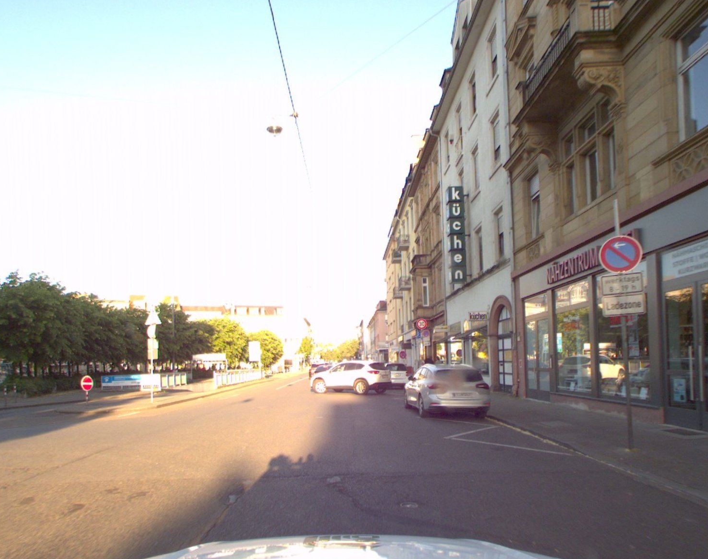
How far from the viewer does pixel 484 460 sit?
681cm

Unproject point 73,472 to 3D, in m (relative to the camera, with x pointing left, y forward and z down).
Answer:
(4.09, 6.26, 2.75)

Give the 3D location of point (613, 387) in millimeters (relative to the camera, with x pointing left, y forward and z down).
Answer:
(-6678, 12024, 2782)

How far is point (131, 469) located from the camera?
6253mm

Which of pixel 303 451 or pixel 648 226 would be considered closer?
pixel 303 451

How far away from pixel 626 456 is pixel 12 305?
95.1 ft

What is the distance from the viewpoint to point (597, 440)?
8.04 m

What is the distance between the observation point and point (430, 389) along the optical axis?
1197 centimetres

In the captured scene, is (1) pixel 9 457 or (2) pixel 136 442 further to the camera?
(2) pixel 136 442

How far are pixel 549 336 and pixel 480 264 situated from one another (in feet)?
28.4

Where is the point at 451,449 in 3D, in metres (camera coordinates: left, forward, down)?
(-1.62, 7.54, 2.82)

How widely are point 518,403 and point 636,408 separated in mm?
4798

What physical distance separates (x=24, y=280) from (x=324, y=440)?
29765 mm

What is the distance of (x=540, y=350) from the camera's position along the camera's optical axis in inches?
624

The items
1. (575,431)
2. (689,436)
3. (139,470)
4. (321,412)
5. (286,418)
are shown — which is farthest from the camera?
(321,412)

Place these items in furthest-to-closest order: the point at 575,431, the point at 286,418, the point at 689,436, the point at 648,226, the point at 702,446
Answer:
1. the point at 286,418
2. the point at 648,226
3. the point at 575,431
4. the point at 689,436
5. the point at 702,446

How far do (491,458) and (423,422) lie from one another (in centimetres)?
444

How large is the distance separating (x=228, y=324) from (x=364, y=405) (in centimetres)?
4702

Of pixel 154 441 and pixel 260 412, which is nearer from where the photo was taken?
pixel 154 441

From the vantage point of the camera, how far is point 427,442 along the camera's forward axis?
8.29m

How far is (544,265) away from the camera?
15616mm

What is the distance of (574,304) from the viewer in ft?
44.6

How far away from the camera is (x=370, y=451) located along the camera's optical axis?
292 inches
